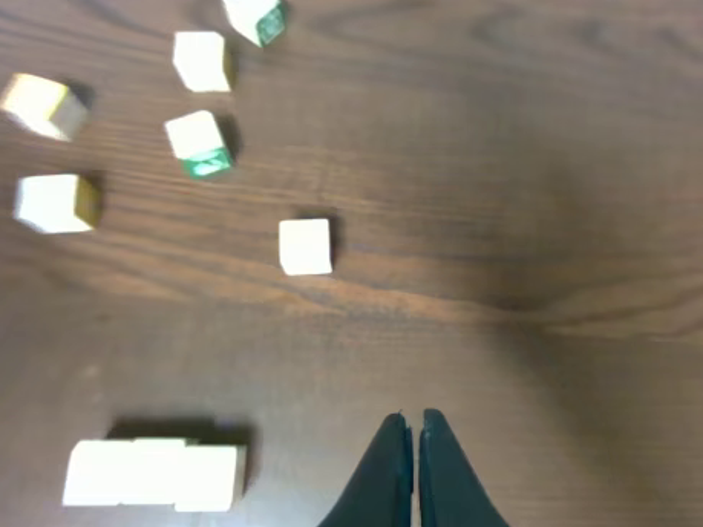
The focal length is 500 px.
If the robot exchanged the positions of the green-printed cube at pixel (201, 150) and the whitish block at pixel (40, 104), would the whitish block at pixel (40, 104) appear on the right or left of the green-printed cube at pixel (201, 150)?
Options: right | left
right
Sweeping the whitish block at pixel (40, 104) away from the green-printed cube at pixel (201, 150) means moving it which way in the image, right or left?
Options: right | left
left
